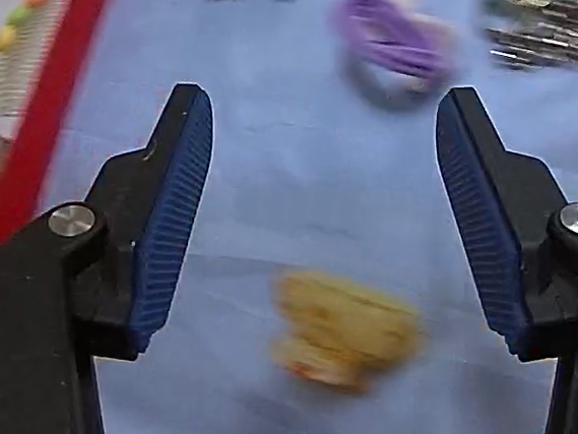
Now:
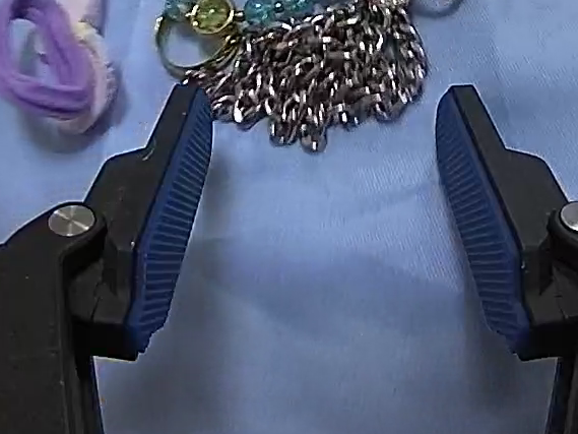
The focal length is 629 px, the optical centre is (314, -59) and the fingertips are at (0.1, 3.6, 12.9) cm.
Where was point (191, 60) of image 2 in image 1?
[506, 28]
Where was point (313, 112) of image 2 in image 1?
out of view
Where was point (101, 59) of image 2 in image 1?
[448, 33]
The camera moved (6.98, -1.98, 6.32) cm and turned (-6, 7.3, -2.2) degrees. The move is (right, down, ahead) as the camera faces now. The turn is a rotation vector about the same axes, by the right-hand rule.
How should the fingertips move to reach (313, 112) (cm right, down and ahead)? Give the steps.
Same point in image 1: out of view, so can't triangulate
Depth by eye ≈ 13.1 cm
Right of the camera = (x − centre x) × depth ÷ focal length = (313 − 314) × 13.1 ÷ 629 = 0.0 cm
Down from the camera = (y − centre y) × depth ÷ focal length = (112 − (-59)) × 13.1 ÷ 629 = 3.6 cm
Offset = (right, down, depth) − fingertips = (0.0, 3.6, 13.1) − (0.1, 3.6, 12.9) = (-0.1, 0.0, 0.2) cm
Would closing now pinch that exact spot? yes
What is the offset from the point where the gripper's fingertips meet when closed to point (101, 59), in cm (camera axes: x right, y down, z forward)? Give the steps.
Same point in image 1: (448, 33)
Lens distortion: significant, but it mostly cancels in the depth
Without the rotation = (448, 33) rotated by (6, -7.3, 2.2) degrees = (363, -31)
Disparity in x = 363 − 101 = 262 px
Pixels from centre = 363 − 314 = 49 px
Depth = (focal length × move right − pixels from centre × move ahead) ÷ disparity = (629 × 6.98 − 49 × 6.32) ÷ 262 = (4390.42 − 309.68) ÷ 262 = 4080.74 ÷ 262 = 15.6 cm
Right of the camera ≈ -5.6 cm
Down from the camera ≈ 3.1 cm
Offset = (right, down, depth) − fingertips = (-5.6, 3.1, 15.6) − (0.1, 3.6, 12.9) = (-5.7, -0.5, 2.7) cm
Would closing now pinch that exact spot? no
